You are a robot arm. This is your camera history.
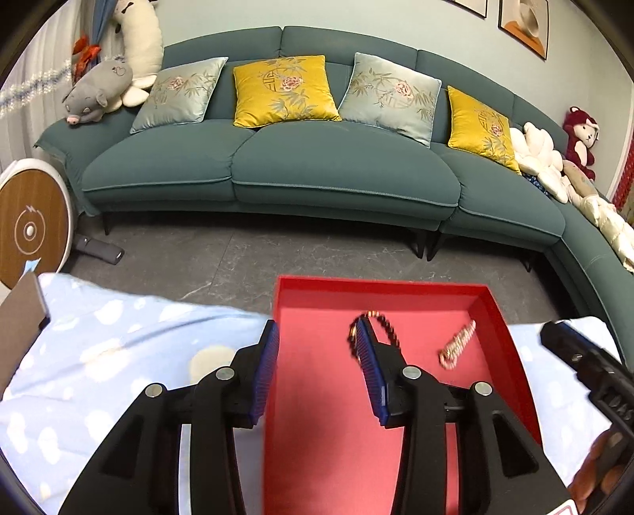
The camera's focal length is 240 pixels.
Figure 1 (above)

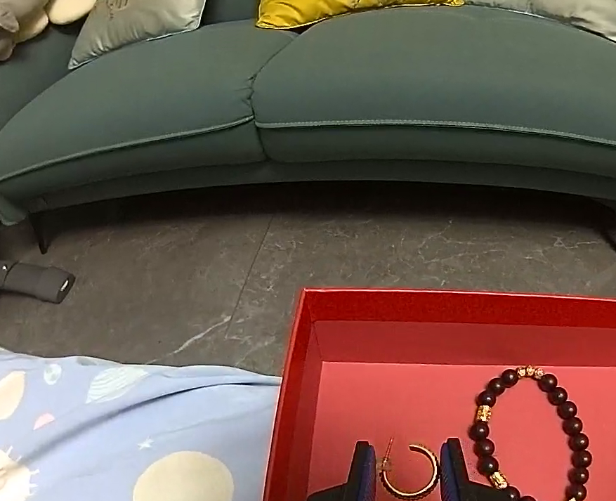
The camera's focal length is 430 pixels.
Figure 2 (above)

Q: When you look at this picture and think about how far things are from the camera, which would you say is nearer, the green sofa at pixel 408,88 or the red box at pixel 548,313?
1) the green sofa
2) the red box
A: 2)
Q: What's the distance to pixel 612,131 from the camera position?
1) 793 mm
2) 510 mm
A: 2)
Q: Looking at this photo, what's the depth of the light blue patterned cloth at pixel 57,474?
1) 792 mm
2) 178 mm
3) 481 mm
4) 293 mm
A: 2)
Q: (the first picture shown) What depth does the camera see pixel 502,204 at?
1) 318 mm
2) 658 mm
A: 2)
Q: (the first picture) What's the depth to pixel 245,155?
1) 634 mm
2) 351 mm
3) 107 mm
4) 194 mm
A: 1)
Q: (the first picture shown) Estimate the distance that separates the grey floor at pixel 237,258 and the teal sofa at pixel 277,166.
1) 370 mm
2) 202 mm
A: 1)
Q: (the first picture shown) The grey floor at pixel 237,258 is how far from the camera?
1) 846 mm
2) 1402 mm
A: 1)
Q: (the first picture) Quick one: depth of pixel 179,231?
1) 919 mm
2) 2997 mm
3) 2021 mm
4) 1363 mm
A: 1)
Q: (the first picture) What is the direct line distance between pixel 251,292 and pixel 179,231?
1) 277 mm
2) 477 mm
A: 2)
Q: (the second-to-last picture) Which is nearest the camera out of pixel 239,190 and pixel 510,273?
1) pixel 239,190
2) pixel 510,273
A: 1)
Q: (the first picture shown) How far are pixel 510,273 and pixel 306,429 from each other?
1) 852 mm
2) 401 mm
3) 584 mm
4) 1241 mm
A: 4)
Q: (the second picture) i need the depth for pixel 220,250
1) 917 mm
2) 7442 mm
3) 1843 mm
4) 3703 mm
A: 1)
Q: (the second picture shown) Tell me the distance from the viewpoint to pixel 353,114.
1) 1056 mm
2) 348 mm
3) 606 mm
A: 3)
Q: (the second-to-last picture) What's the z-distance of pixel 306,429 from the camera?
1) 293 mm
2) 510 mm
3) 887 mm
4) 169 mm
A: 4)
